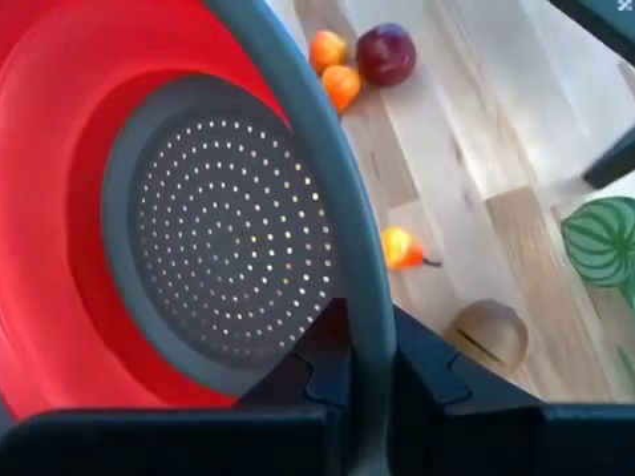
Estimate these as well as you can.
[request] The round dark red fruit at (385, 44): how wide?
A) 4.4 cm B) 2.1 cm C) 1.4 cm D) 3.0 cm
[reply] A) 4.4 cm
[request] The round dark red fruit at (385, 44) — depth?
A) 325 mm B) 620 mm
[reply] A) 325 mm
